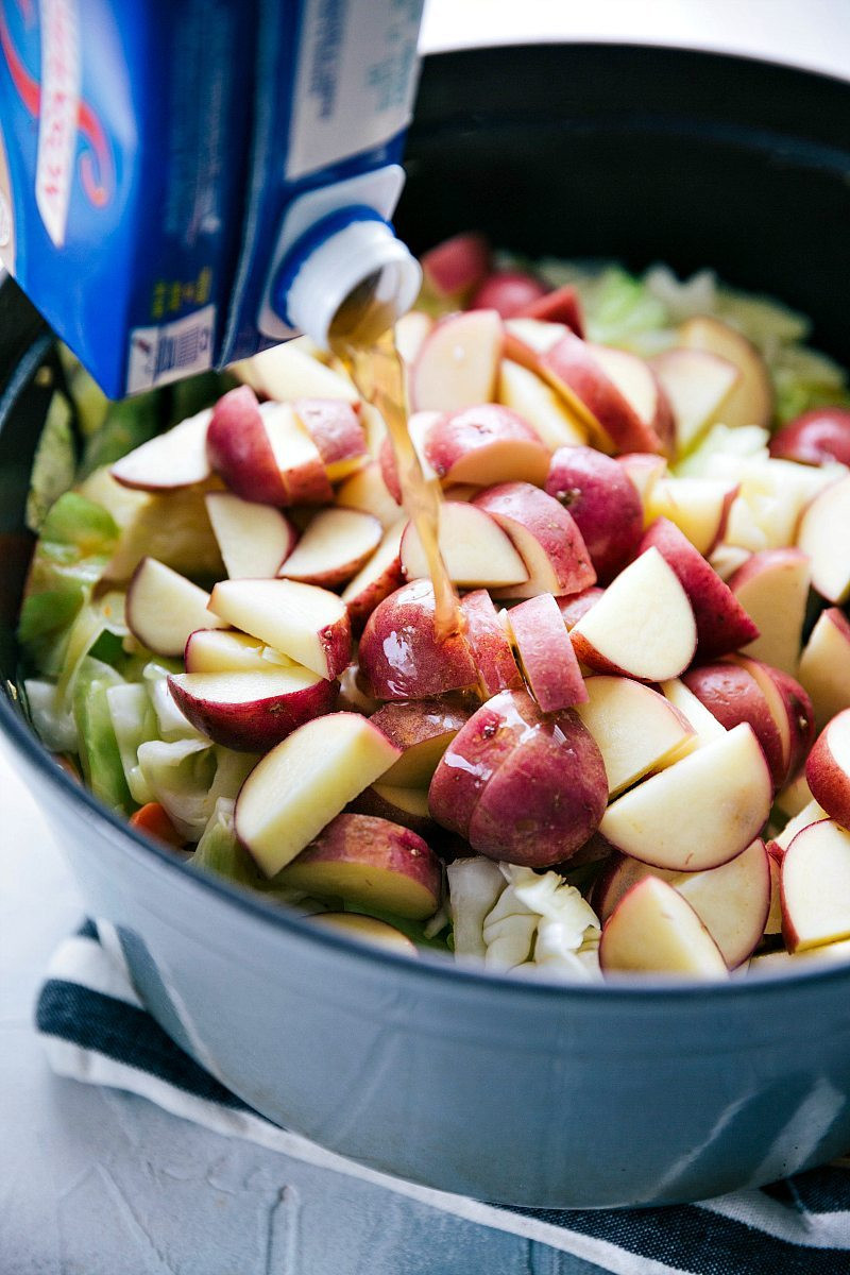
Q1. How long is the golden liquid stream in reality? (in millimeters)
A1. 90

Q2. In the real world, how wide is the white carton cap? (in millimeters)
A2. 34

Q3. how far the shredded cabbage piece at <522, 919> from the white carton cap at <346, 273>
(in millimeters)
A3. 177

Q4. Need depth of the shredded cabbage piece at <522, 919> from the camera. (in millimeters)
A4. 498

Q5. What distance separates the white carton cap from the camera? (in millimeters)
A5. 439

